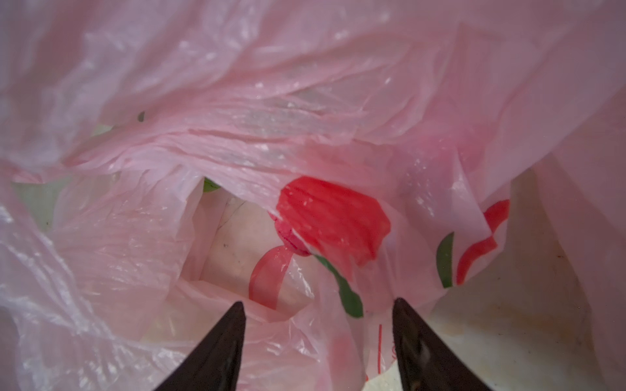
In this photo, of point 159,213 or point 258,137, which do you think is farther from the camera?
point 159,213

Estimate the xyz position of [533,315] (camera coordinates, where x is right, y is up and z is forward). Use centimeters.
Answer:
(14.2, -7.3, 14.0)

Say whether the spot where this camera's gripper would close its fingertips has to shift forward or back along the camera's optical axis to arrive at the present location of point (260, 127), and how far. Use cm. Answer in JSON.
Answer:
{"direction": "back", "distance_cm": 2.9}

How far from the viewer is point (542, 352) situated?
0.137 metres

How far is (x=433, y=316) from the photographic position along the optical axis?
0.493ft

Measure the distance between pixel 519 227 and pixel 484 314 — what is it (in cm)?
6.0

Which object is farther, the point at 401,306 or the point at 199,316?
the point at 199,316

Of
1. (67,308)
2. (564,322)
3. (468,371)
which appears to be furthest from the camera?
(564,322)

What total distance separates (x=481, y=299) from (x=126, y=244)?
0.688 ft

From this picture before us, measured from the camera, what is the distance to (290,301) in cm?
16.8

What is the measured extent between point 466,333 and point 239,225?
0.179m

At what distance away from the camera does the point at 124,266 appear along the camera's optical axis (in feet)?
0.331

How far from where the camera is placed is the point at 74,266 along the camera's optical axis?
0.093 metres

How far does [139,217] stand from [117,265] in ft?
0.070

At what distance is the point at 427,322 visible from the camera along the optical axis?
0.151 meters

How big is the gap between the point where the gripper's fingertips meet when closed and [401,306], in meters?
0.040

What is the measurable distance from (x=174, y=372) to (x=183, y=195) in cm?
6.7

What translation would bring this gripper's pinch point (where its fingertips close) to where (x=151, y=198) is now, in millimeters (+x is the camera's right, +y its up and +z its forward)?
(-75, 49, 6)

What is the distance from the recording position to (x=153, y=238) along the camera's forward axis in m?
0.107

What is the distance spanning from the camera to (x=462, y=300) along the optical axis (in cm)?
14.9

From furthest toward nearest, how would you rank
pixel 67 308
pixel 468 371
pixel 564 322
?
1. pixel 564 322
2. pixel 67 308
3. pixel 468 371

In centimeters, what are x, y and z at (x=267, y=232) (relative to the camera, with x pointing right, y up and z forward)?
(-3.6, -2.9, 18.0)

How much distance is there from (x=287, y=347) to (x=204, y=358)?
0.103 meters

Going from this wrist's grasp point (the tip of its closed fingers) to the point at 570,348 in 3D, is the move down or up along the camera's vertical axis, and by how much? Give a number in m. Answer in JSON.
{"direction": "down", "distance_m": 0.038}

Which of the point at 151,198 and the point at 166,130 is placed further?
the point at 151,198

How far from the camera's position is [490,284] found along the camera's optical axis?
14.7 centimetres

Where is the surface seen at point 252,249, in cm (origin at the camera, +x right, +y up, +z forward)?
(-4.8, -4.2, 18.0)
